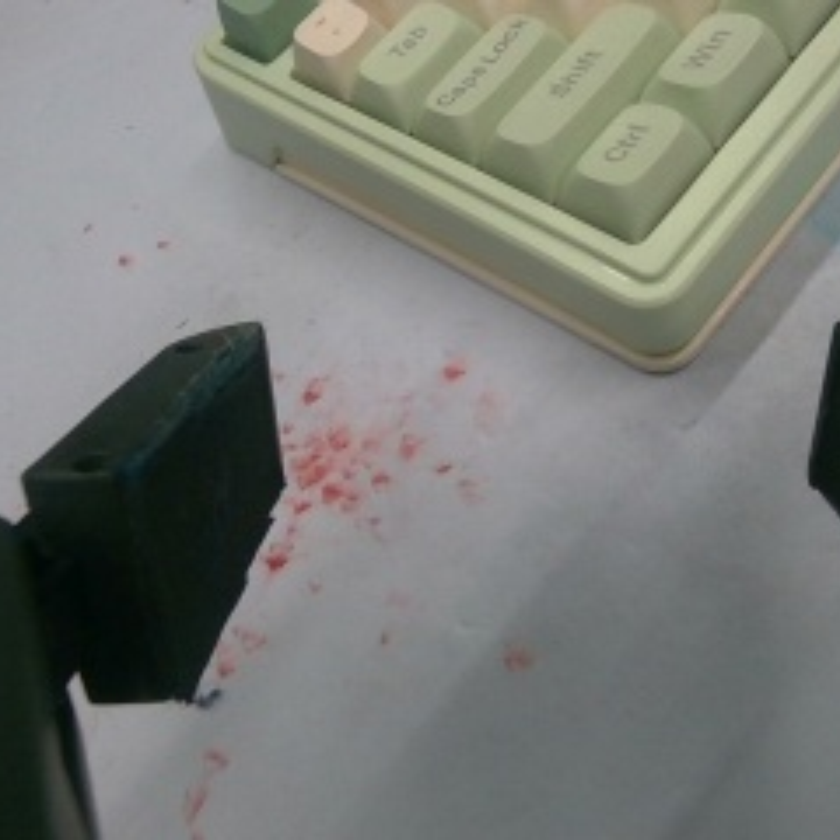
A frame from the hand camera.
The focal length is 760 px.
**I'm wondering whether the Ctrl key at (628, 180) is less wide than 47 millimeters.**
Yes.

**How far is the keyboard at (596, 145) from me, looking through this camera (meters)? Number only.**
0.129

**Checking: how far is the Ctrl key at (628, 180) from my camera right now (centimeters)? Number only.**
12.3

